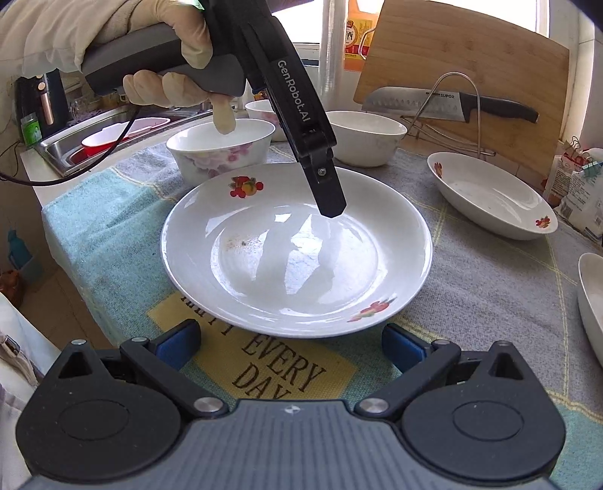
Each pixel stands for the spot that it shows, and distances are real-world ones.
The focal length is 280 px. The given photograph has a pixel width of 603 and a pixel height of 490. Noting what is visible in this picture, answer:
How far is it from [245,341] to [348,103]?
50.0cm

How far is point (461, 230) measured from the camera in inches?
9.17

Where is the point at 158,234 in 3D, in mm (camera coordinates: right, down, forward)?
(-111, -19, 215)

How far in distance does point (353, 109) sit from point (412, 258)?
451 millimetres

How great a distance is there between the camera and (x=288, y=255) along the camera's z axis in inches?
7.60

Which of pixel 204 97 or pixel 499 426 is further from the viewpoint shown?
pixel 204 97

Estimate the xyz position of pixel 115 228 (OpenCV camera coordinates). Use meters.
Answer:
(-0.161, -0.026, 0.219)

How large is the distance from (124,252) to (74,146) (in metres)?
0.87

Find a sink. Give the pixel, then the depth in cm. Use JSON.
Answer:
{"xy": [75, 150], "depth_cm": 47.5}

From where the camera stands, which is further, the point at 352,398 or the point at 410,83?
the point at 410,83

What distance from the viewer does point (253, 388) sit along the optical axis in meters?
0.12

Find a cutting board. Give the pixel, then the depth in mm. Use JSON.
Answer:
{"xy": [470, 56], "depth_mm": 285}

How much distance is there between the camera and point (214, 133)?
29.0 centimetres

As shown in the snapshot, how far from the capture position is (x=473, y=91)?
0.30m

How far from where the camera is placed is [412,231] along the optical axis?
0.18 metres

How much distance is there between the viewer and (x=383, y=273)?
0.569 ft

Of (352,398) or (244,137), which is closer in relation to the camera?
(352,398)

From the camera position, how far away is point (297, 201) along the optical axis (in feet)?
0.78

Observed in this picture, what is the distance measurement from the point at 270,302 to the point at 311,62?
0.57m
